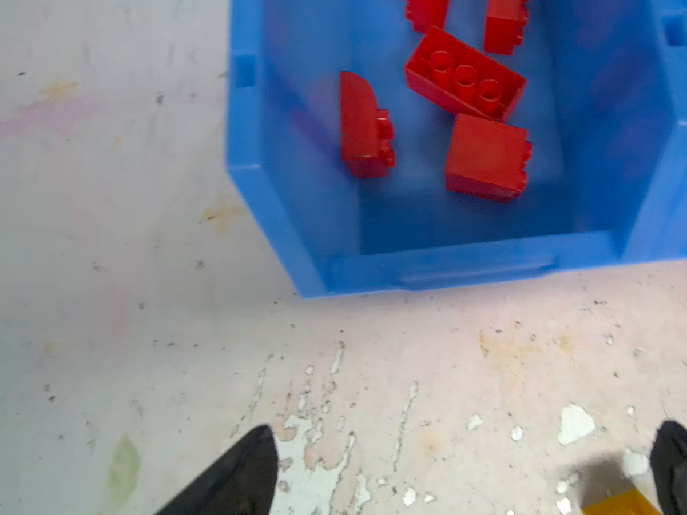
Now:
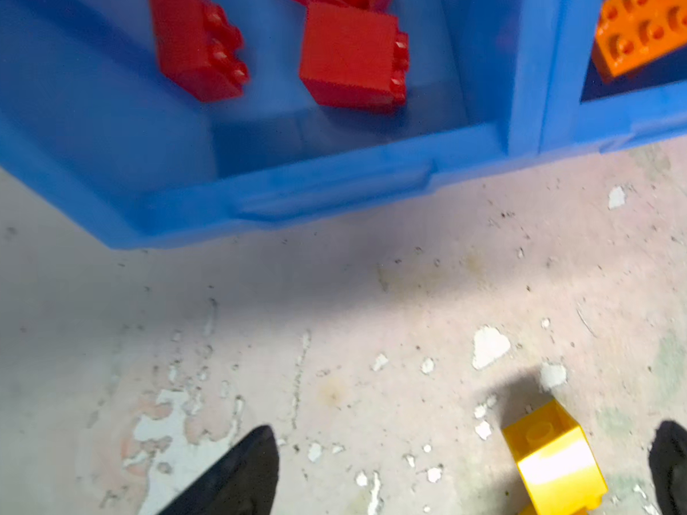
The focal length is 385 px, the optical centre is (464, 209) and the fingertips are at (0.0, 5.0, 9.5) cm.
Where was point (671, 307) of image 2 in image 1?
out of view
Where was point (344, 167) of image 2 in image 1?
[482, 254]
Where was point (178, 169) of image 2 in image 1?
[345, 234]
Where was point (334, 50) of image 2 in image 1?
[474, 153]
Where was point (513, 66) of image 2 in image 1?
[641, 197]
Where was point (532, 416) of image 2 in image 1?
[612, 501]
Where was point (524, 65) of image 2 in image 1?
[651, 198]
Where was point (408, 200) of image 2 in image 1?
[516, 281]
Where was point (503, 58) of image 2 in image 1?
[628, 185]
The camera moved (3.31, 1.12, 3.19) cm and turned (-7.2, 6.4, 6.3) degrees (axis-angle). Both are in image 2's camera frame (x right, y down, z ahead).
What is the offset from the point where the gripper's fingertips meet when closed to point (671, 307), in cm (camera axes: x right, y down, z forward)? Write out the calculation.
In image 1: out of view, so can't triangulate
Depth by eye ≈ 20.4 cm
Right of the camera ≈ 11.0 cm
Down from the camera ≈ 4.8 cm
Offset = (right, down, depth) - fingertips = (11.0, 4.8, 20.4) - (0.0, 5.0, 9.5) = (11.0, -0.2, 10.9) cm
If I closed now, would that point be between the fingertips? no
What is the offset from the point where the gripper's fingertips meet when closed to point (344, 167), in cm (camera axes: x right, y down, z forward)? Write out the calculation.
In image 1: (482, 254)
Lens distortion: small
Corrected for the turn = (482, 254) rotated by (7.2, -6.4, -6.3) degrees = (441, 206)
Disparity in x = 441 - 344 = 97 px
Pixels from centre = 441 - 464 = -23 px
Depth = (focal length · move right - pixels from centre · move ahead) / disparity = (385 · 3.31 - (-23) · 3.19) / 97 = (1274.35 - (-73.37)) / 97 = 1347.72 / 97 = 13.9 cm
Right of the camera = (x - centre x) · depth / focal length = (344 - 464) · 13.9 / 385 = -4.3 cm
Down from the camera = (y - centre y) · depth / focal length = (167 - 209) · 13.9 / 385 = -1.5 cm
Offset = (right, down, depth) - fingertips = (-4.3, -1.5, 13.9) - (0.0, 5.0, 9.5) = (-4.3, -6.5, 4.4) cm
If I closed now, would that point be between the fingertips? no
